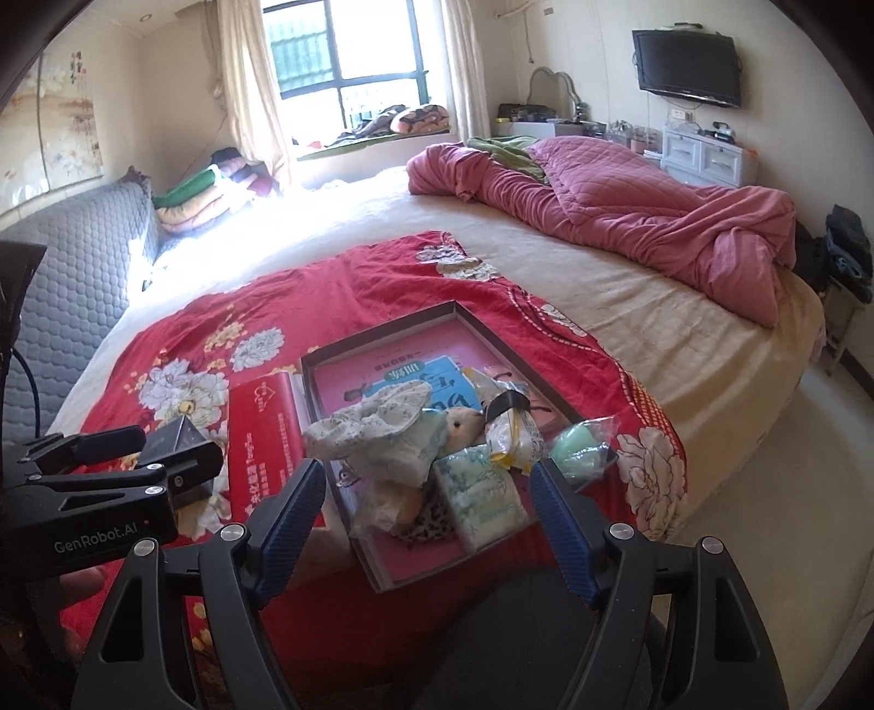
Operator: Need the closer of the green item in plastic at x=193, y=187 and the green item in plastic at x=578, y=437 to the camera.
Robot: the green item in plastic at x=578, y=437
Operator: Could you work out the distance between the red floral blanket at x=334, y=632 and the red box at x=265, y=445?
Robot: around 0.166 m
